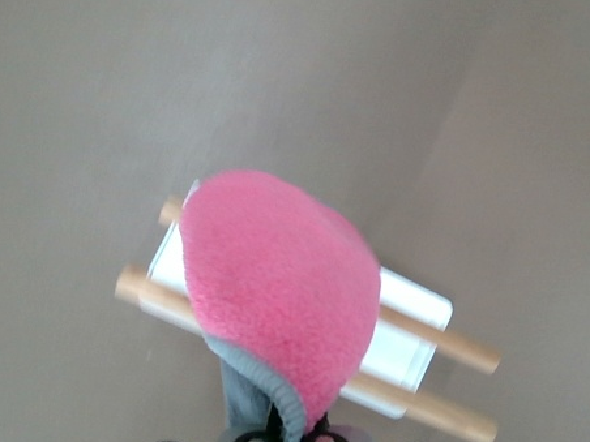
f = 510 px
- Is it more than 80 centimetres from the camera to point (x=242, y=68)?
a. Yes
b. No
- b. No
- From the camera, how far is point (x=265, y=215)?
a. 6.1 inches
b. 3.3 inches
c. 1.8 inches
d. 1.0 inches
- a. 6.1 inches
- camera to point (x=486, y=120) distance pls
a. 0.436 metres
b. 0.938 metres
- a. 0.436 metres
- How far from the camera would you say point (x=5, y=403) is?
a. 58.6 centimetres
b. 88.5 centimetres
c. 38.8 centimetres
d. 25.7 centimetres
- c. 38.8 centimetres
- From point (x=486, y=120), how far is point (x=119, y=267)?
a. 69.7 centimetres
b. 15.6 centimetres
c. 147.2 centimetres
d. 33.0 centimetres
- d. 33.0 centimetres
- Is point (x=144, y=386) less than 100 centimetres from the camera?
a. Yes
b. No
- a. Yes
